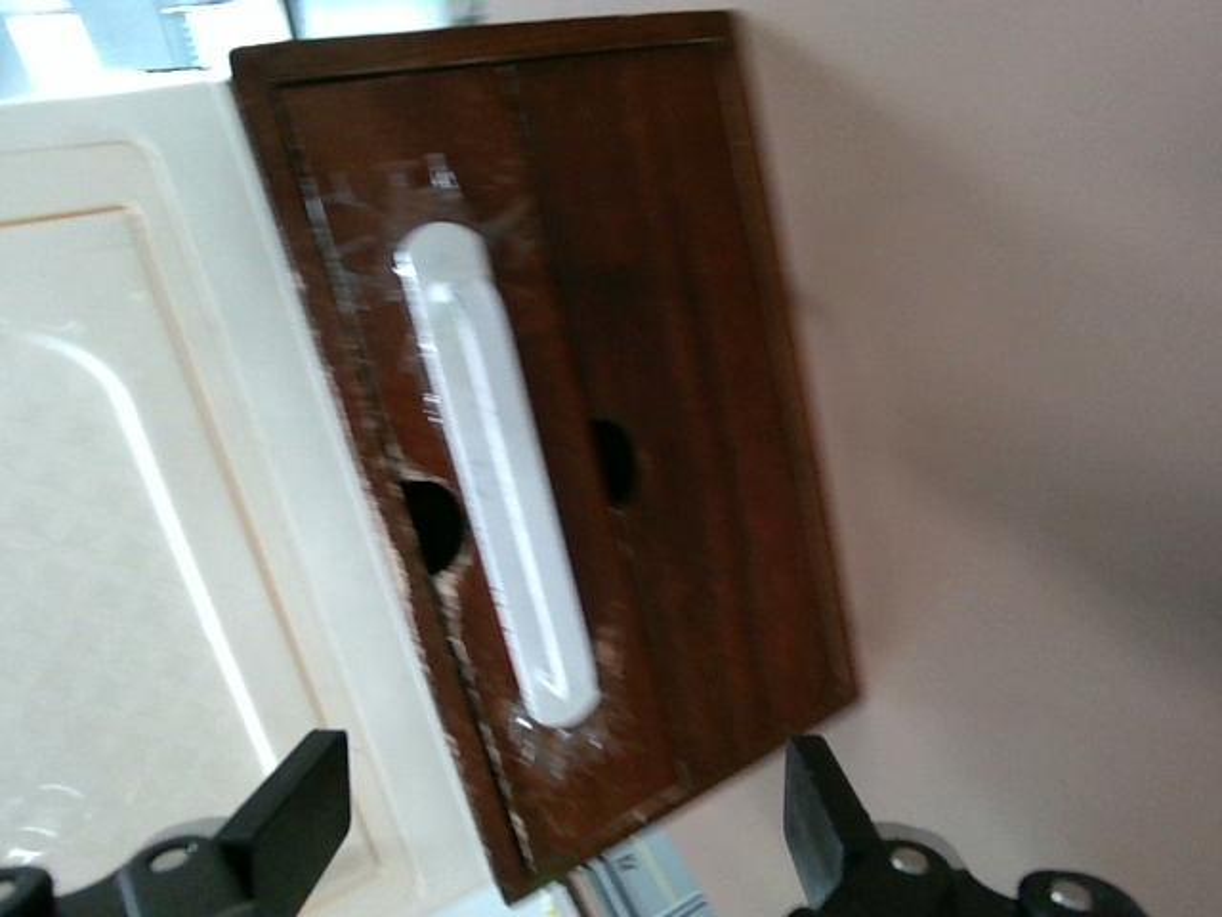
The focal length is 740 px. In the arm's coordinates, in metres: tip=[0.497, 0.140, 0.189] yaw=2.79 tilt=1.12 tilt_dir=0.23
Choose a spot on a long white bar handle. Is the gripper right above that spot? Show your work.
Long white bar handle: at (443, 268)
Going straight down, the gripper lands at: (1091, 431)
Error right in the image: about -0.172 m
Error up in the image: about 0.027 m
Image right, in the arm's axes = (cos(yaw), sin(yaw)) = (cos(2.79), sin(2.79)) = (-0.939, 0.344)
Image up, in the arm's axes = (-sin(yaw), cos(yaw)) = (-0.344, -0.939)
Move = error right * image right + error up * image up = -0.172 * (-0.939, 0.344) + 0.027 * (-0.344, -0.939) = (0.152, -0.085) m
New position = tip + move = (0.497, 0.140) + (0.152, -0.085) = (0.649, 0.055) m
Distance to move = sqrt(0.152^2 + (-0.085)^2) = 0.174 m
Lined up (within 0.02 m)? 0.174 >= 0.02, so no
